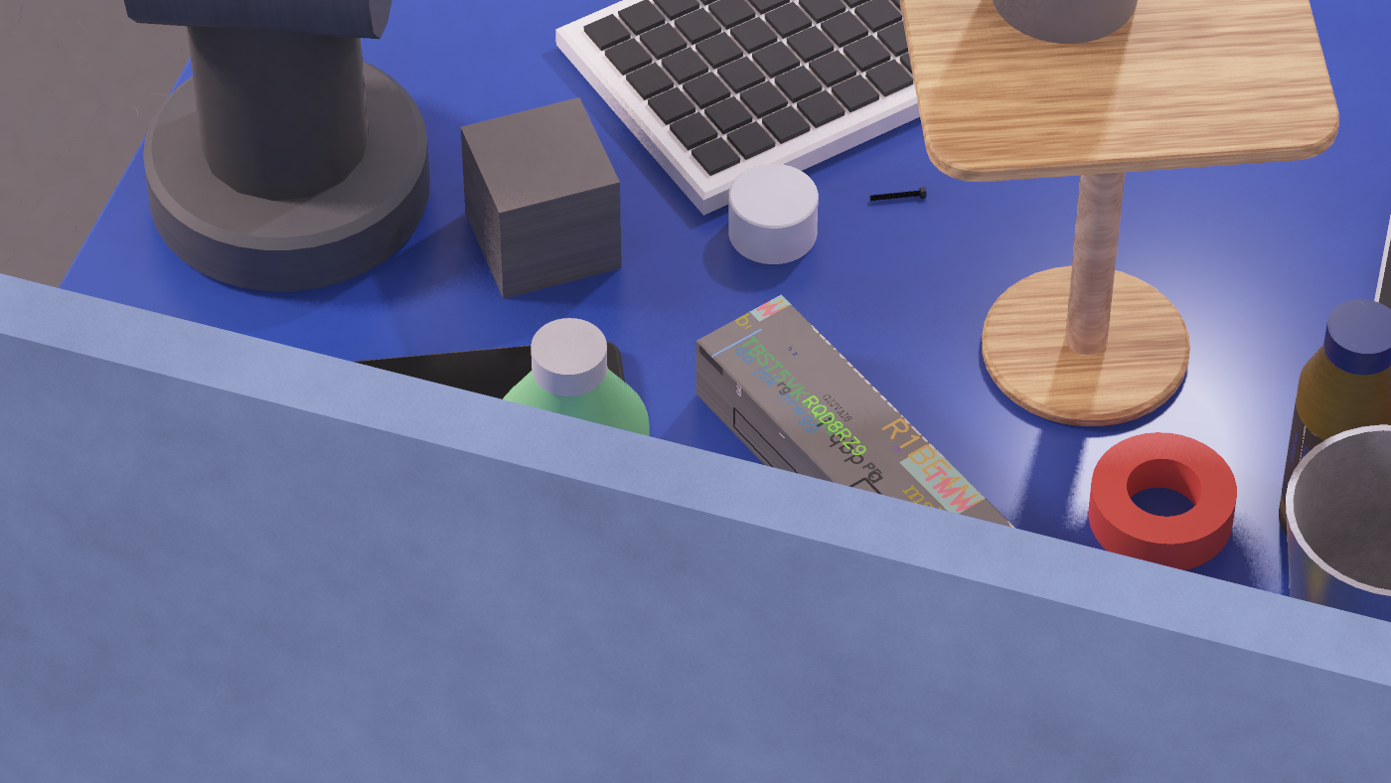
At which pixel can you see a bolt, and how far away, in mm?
(900, 195), 2031 mm

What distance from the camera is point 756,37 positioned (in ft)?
6.819

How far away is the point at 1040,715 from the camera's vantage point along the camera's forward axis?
3.861 ft

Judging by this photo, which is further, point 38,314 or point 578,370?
point 578,370

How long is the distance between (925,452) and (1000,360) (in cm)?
9.0

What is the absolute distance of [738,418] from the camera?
1.929m

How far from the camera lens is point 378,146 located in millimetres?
2007

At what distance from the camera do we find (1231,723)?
1154mm

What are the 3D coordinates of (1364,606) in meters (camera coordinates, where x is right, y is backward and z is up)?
(0.264, -1.760, -0.085)

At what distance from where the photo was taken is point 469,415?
1181 mm

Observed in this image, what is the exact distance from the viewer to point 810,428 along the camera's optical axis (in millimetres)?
1895

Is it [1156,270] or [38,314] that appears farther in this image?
[1156,270]

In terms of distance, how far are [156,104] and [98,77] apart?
5.5 cm

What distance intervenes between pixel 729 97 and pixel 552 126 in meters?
0.108

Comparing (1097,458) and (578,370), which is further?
(1097,458)

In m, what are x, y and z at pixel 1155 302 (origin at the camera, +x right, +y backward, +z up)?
(0.204, -1.981, 0.039)

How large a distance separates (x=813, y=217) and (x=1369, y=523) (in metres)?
0.306

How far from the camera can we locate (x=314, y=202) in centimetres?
198.4
